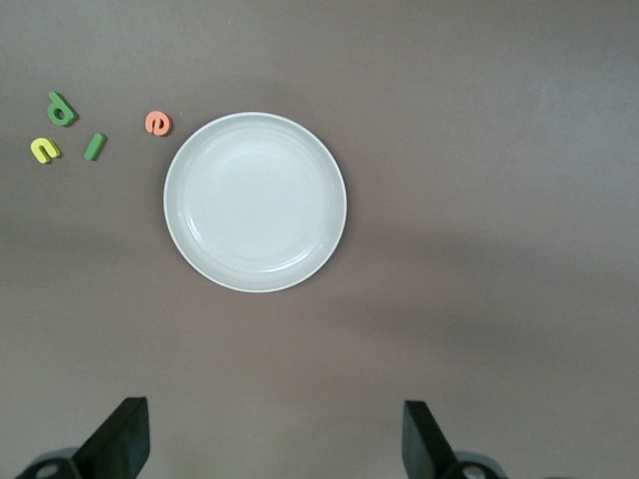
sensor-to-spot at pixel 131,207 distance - 49.2 centimetres
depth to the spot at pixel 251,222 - 49.4 centimetres
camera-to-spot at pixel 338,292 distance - 52.2 centimetres
